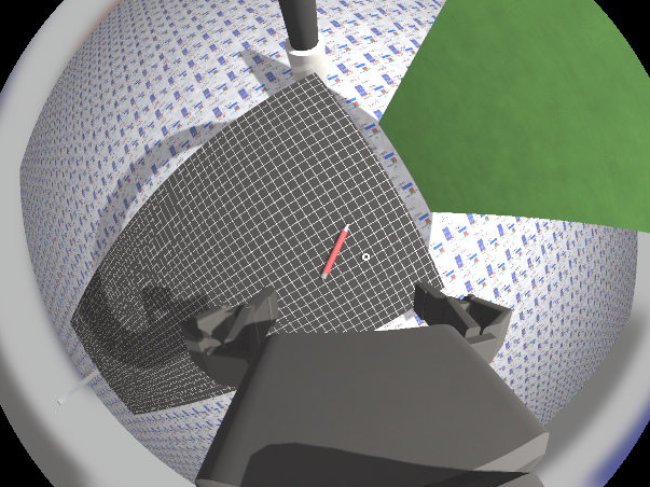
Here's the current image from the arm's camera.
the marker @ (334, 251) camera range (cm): 43
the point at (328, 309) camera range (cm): 46
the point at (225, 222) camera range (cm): 44
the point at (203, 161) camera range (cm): 42
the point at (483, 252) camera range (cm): 118
